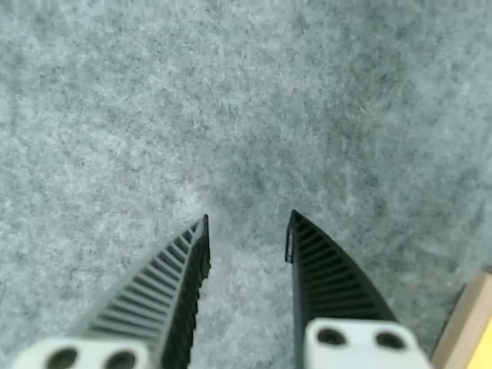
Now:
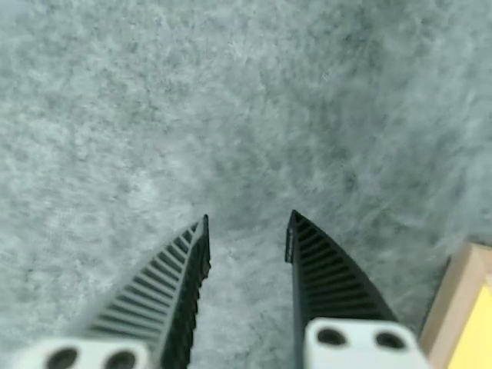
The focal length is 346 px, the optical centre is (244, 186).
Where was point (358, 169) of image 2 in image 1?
[387, 196]
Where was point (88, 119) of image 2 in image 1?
[146, 134]
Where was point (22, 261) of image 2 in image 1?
[68, 261]
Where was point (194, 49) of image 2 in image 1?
[247, 78]
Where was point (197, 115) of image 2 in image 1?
[245, 137]
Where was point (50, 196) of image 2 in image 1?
[103, 202]
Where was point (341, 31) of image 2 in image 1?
[380, 72]
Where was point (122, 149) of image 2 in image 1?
[174, 163]
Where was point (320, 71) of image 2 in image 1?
[359, 106]
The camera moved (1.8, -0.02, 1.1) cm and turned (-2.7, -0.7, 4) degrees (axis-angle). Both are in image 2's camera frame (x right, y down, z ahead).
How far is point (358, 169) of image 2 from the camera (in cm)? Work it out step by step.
In image 1: (387, 196)
Lens distortion: small
With the camera's turn undone = (387, 196) rotated by (2.7, 0.7, -4) degrees = (392, 170)
Shift in x = 392 - 358 = 34 px
Pixels from centre = 392 - 244 = 148 px
Depth = (focal length * move right - pixels from centre * move ahead) / shift = (346 * 1.8 - 148 * 1.1) / 34 = (622.8 - 162.8) / 34 = 460 / 34 = 13.5 cm
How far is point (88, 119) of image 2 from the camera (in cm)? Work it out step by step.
In image 1: (146, 134)
Lens distortion: small
With the camera's turn undone = (146, 134) rotated by (2.7, 0.7, -4) degrees = (146, 124)
Shift in x = 146 - 88 = 58 px
Pixels from centre = 146 - 244 = -98 px
Depth = (focal length * move right - pixels from centre * move ahead) / shift = (346 * 1.8 - (-98) * 1.1) / 58 = (622.8 - (-107.8)) / 58 = 730.6 / 58 = 12.6 cm
